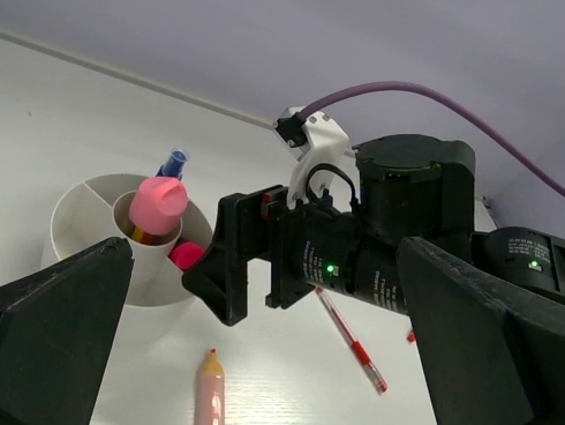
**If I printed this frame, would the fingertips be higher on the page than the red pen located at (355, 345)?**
Yes.

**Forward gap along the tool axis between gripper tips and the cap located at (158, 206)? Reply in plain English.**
The gripper's remaining advance to be level with the cap located at (158, 206) is 136 millimeters.

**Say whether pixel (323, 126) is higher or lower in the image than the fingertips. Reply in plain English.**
In the image, pixel (323, 126) appears higher than the fingertips.

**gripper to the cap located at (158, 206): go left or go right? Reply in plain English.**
For alignment with the cap located at (158, 206), the direction of travel is left.

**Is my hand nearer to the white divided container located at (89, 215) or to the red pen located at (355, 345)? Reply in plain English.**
Among the white divided container located at (89, 215) and the red pen located at (355, 345), the end effector's fingertips are closer to the white divided container.

